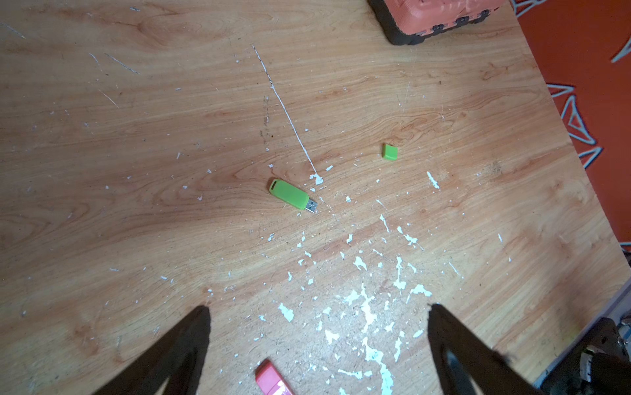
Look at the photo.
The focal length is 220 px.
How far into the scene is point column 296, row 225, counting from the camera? Approximately 0.248 m.
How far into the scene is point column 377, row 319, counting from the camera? Approximately 0.255 m.
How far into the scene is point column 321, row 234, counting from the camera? Approximately 0.255 m.
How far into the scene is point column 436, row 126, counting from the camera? Approximately 0.340 m.
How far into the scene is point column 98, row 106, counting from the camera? Approximately 0.211 m.
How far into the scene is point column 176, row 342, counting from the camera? Approximately 0.076 m.
